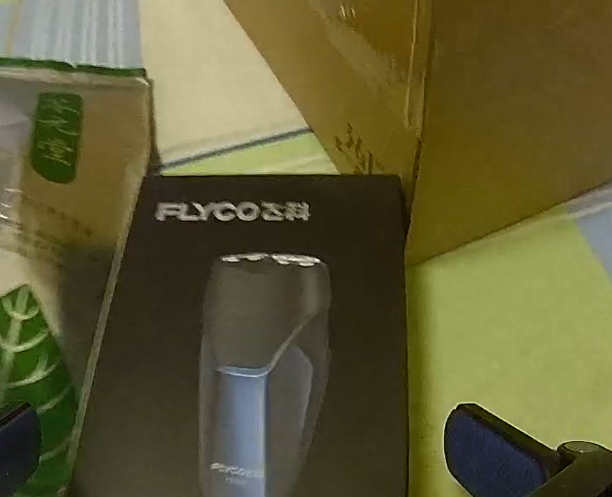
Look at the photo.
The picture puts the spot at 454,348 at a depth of 19.7 cm.
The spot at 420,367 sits 19.3 cm from the camera.
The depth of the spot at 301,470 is 13.1 cm.
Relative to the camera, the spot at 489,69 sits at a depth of 15.0 cm.
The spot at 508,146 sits 18.1 cm from the camera.
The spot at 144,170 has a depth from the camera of 23.5 cm.
